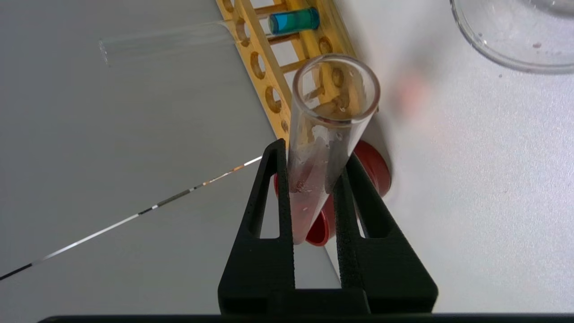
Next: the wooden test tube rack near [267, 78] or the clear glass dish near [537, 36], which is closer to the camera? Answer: the clear glass dish
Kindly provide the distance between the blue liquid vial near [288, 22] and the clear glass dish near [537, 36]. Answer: about 169 mm
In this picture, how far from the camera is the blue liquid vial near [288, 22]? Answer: about 245 mm
